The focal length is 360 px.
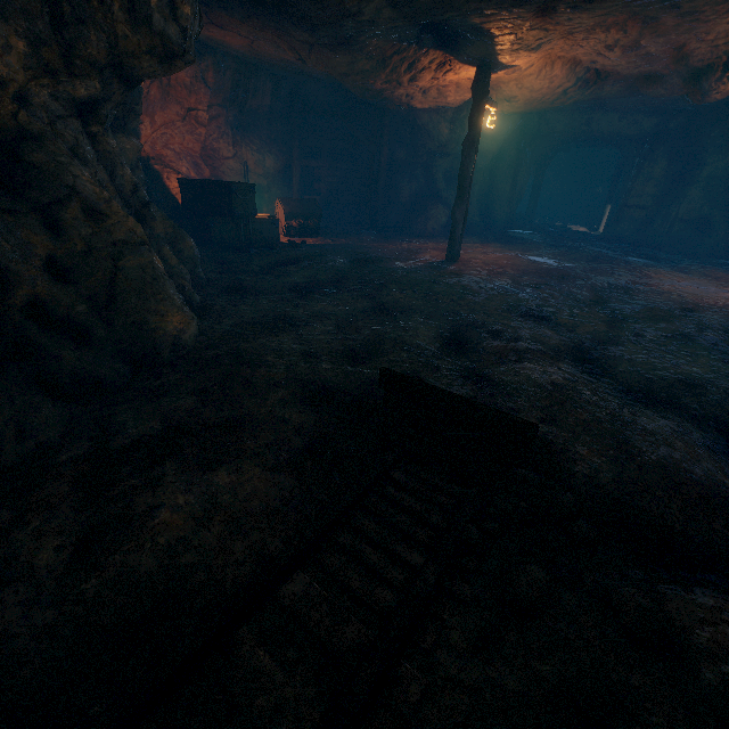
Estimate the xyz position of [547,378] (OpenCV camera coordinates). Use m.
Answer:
(2.16, 0.17, 4.30)

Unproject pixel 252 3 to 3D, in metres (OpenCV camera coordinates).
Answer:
(-2.10, -6.73, 6.81)

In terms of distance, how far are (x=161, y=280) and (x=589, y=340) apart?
6.45 metres

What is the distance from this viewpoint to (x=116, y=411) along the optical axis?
3.46 m

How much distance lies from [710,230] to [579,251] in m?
7.08

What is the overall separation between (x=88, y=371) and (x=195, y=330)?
1390 mm

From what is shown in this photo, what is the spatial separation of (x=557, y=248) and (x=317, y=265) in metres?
9.95

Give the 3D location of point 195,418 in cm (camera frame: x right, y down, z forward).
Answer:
(-159, 51, 343)

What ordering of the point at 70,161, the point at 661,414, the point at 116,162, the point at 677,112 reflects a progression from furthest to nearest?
1. the point at 677,112
2. the point at 116,162
3. the point at 70,161
4. the point at 661,414

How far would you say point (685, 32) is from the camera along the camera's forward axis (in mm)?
7934

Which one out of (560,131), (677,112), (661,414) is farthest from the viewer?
(560,131)

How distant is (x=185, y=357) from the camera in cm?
446

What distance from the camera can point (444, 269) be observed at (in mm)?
10016

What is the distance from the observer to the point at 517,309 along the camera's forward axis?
7117mm

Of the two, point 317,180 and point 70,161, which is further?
point 317,180

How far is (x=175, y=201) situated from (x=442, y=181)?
11.4 m

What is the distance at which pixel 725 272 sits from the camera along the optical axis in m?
11.6

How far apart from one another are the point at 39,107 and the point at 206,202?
21.2 feet

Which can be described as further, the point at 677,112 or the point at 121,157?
the point at 677,112

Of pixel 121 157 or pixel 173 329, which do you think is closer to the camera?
pixel 173 329

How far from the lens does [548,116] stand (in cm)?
1661

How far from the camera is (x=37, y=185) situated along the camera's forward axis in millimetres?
3916

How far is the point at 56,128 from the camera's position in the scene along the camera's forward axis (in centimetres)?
458
